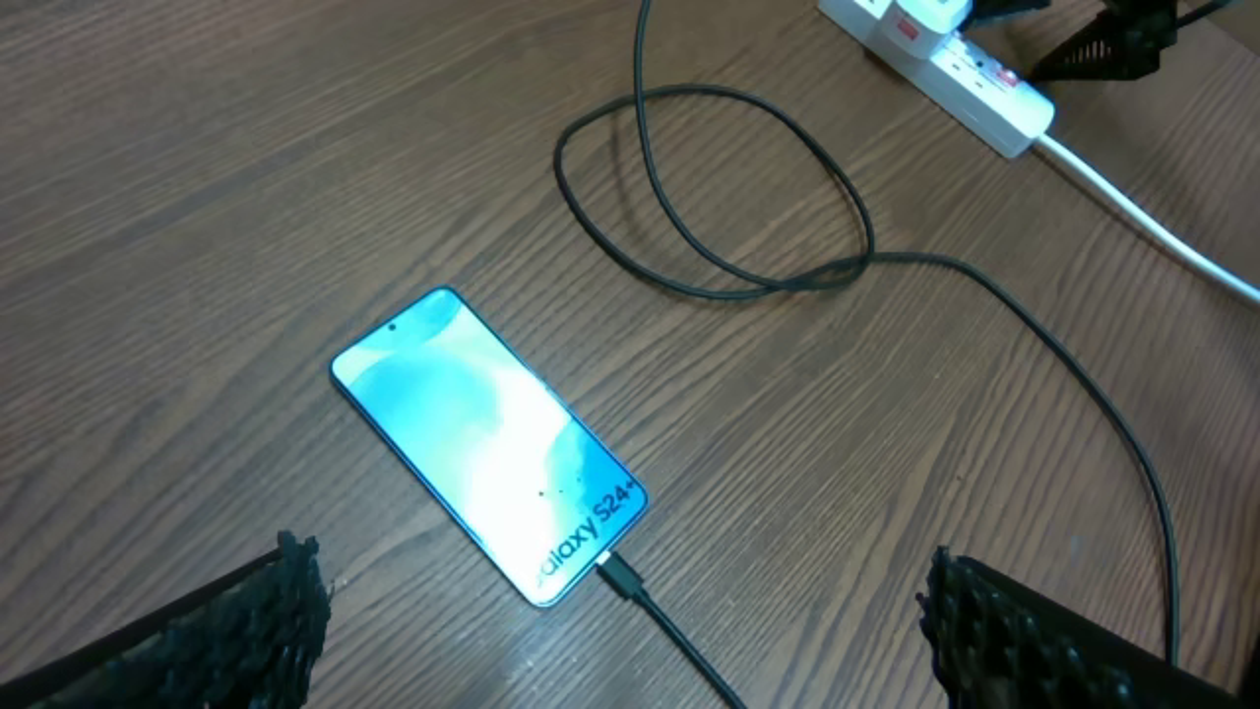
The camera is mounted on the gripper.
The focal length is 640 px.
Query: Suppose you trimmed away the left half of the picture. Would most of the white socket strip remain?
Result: yes
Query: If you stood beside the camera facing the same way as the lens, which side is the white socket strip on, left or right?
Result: right
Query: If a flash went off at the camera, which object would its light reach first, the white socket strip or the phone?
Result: the phone
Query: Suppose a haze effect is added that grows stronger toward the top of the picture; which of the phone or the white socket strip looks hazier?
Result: the white socket strip
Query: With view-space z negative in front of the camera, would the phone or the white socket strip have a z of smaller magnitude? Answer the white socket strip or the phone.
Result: the phone
